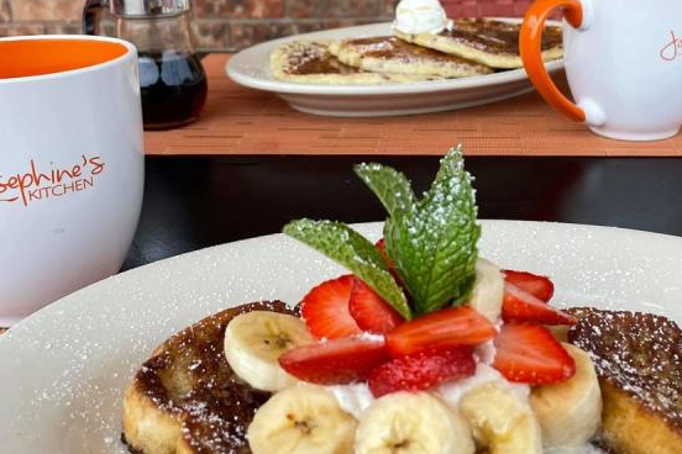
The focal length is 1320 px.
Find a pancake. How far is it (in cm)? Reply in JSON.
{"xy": [487, 42], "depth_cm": 92.9}
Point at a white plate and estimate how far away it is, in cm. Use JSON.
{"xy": [373, 94], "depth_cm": 84.4}
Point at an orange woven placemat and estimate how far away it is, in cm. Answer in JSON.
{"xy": [441, 128], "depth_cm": 84.4}
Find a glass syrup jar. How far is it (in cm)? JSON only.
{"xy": [153, 42], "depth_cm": 84.2}
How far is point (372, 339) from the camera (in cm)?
51.6
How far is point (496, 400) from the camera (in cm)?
50.0
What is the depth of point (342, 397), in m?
0.511
